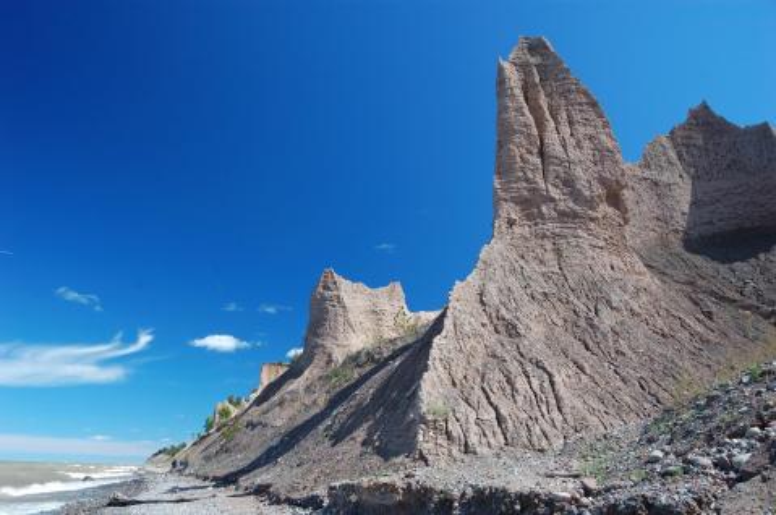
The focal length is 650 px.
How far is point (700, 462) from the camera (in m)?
9.680
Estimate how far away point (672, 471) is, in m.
9.977
